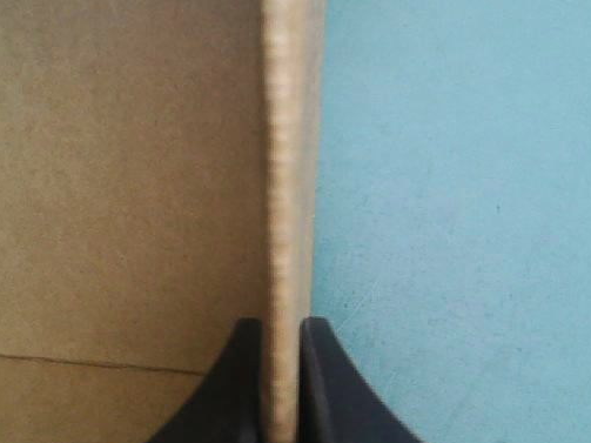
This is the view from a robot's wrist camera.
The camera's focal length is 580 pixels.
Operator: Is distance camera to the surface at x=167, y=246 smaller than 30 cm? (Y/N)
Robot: Y
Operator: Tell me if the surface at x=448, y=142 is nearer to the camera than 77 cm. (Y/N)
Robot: Y
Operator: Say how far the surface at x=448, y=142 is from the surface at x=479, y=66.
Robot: around 6.1 cm
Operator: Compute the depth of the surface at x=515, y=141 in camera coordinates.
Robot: around 39.2 cm
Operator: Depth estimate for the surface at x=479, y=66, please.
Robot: around 40.4 cm
